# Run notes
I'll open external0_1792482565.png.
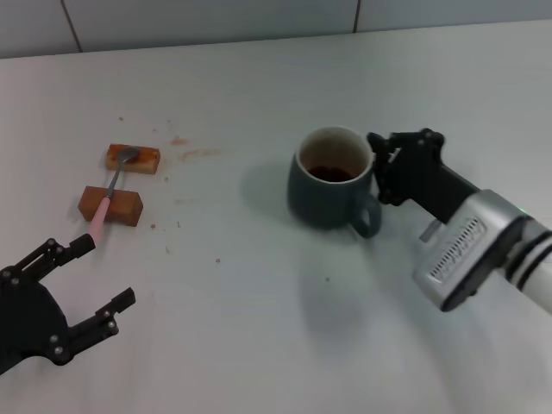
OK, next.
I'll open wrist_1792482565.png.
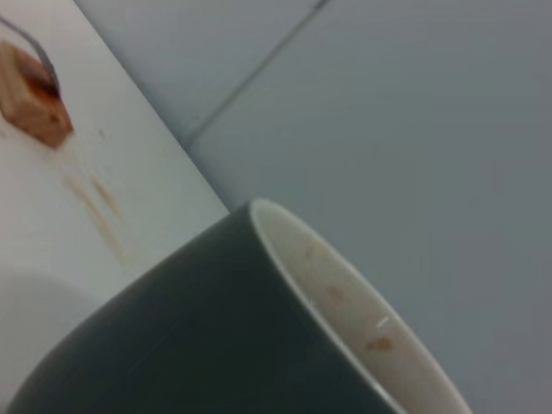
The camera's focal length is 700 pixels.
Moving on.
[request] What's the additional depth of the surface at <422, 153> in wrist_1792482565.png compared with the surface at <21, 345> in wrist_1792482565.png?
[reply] roughly 27.6 centimetres
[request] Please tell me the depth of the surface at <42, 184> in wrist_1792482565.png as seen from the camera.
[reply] roughly 31.1 centimetres
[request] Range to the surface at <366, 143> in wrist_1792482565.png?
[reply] roughly 50.7 centimetres
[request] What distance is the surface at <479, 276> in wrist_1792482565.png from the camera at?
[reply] roughly 45.7 centimetres
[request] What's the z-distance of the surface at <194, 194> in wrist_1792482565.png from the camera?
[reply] roughly 49.5 centimetres
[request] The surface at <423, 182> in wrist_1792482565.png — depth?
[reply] roughly 48.4 centimetres
